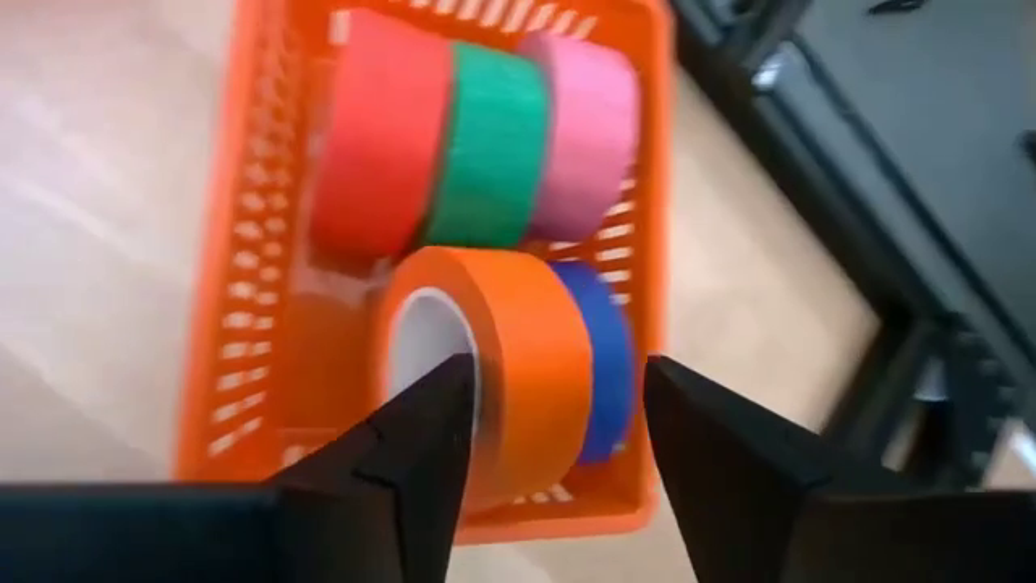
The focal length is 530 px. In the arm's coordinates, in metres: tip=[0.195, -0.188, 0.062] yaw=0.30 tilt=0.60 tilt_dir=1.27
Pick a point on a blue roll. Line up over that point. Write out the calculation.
Blue roll: pixel (602, 373)
Spot straight below the gripper: (561, 379)
Error right in the picture ≈ 0.020 m
Error up in the picture ≈ 0.001 m
Picture right, in the arm's axes = (cos(yaw), sin(yaw)) = (cos(0.30), sin(0.30)) = (0.955, 0.296)
Picture up, in the arm's axes = (-sin(yaw), cos(yaw)) = (-0.296, 0.955)
Move = error right × picture right + error up × picture up = 0.020 × (0.955, 0.296) + 0.001 × (-0.296, 0.955) = (0.019, 0.007) m
Target = tip + move = (0.195, -0.188) + (0.019, 0.007) = (0.214, -0.181) m
Distance to move = √(0.019² + 0.007²) = 0.02025 m
Lined up before moving (within 0.02 m)? 0.02025 ≥ 0.02, so no
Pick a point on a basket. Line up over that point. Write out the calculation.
Basket: pixel (243, 308)
Spot straight below the gripper: (561, 379)
Error right in the picture ≈ -0.065 m
Error up in the picture ≈ 0.016 m
Picture right, in the arm's axes = (cos(yaw), sin(yaw)) = (cos(0.30), sin(0.30)) = (0.955, 0.296)
Picture up, in the arm's axes = (-sin(yaw), cos(yaw)) = (-0.296, 0.955)
Move = error right × picture right + error up × picture up = -0.065 × (0.955, 0.296) + 0.016 × (-0.296, 0.955) = (-0.067, -0.004) m
Target = tip + move = (0.195, -0.188) + (-0.067, -0.004) = (0.128, -0.192) m
Distance to move = √((-0.067)² + (-0.004)²) = 0.067 m
Lined up before moving (within 0.02 m)? 0.067 ≥ 0.02, so no
